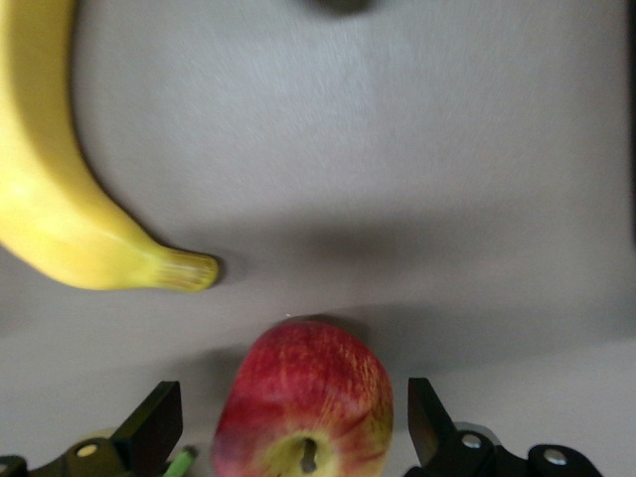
Printed on a clear overhead transparency and flipped over, which side of the apple would the banana show up on, left or right?
Answer:
right
Which side of the gripper, left or right, faces toward the banana in the camera image?
Answer:
left
